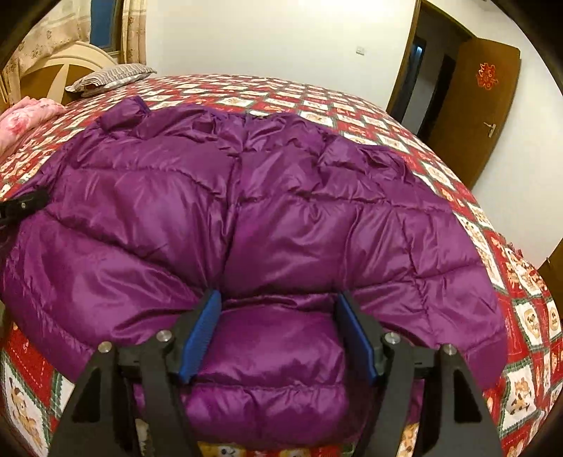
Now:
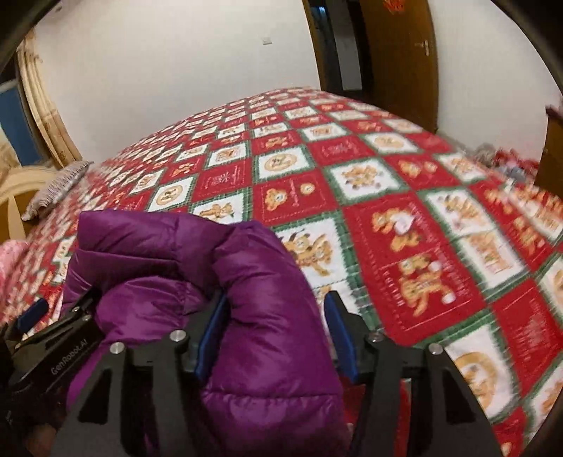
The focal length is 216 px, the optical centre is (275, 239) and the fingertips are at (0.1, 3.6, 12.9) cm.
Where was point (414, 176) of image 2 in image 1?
[449, 200]
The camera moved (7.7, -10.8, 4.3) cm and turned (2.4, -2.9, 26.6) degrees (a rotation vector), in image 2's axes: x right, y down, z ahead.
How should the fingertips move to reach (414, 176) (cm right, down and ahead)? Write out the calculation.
Same point in image 1: (449, 200)
Lens distortion: too large to triangulate
Estimated depth ~ 22.7 cm
Right of the camera ~ 17.9 cm
Down from the camera ~ -8.1 cm
From the fingertips = (right, down, depth) - fingertips = (17.9, -8.1, 22.7) - (0.1, 3.6, 12.9) = (17.8, -11.7, 9.8) cm
Would closing now pinch that exact spot? no
